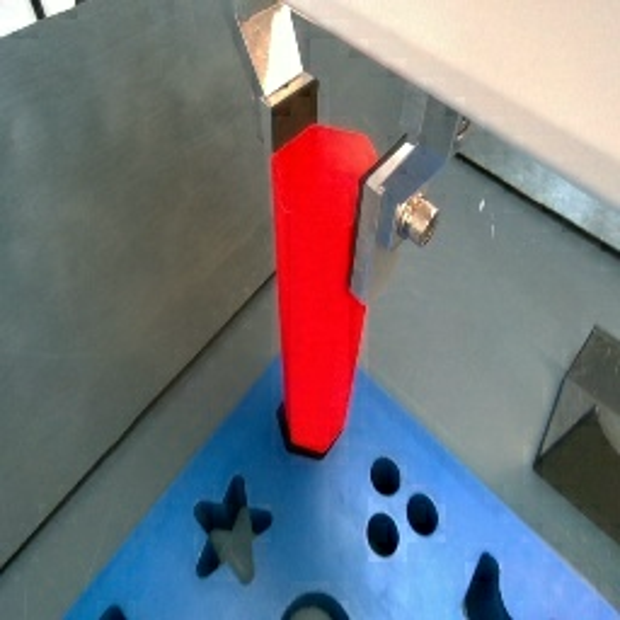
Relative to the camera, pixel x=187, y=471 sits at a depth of 0.234 meters.
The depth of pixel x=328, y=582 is 0.208 meters.
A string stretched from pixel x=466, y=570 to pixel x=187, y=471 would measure 0.169 meters.
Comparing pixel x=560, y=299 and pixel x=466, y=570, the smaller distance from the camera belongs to pixel x=466, y=570.
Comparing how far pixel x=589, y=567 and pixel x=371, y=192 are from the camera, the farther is pixel x=589, y=567.
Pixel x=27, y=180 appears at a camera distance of 0.246 meters.
